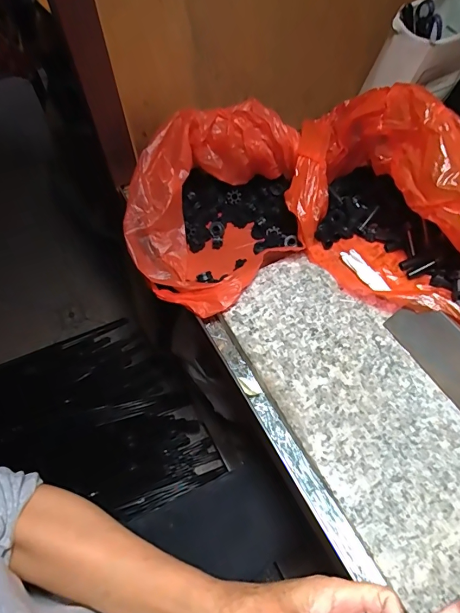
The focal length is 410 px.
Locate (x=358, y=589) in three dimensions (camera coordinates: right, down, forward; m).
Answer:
(0.083, 0.182, 0.263)

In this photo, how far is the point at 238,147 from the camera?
1.521 feet

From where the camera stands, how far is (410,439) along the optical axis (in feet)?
1.173

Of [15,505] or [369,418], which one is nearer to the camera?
[15,505]

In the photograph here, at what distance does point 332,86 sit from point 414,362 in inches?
16.79

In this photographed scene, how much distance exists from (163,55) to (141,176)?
0.142 metres

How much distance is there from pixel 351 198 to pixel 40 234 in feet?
3.982

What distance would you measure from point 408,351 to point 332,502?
16.3 centimetres

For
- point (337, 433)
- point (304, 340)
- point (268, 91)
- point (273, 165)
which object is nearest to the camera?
point (337, 433)

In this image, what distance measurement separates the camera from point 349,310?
43.5 centimetres

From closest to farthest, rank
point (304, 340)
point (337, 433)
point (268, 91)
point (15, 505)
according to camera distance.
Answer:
point (15, 505) < point (337, 433) < point (304, 340) < point (268, 91)

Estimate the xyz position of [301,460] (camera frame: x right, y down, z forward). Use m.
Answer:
(0.064, 0.136, 0.364)

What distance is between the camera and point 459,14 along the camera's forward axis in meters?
0.554

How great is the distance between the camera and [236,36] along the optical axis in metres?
0.489

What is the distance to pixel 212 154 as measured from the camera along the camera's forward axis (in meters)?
0.482

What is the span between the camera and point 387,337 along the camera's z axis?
0.415m

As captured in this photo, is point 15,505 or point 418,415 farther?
point 418,415

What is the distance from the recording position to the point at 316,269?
46.9cm

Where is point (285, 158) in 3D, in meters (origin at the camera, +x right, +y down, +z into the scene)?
(0.064, -0.172, 0.474)

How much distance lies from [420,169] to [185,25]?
0.993 ft

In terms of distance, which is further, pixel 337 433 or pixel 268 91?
pixel 268 91

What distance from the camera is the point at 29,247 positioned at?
142.3 cm

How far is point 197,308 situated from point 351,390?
175 millimetres
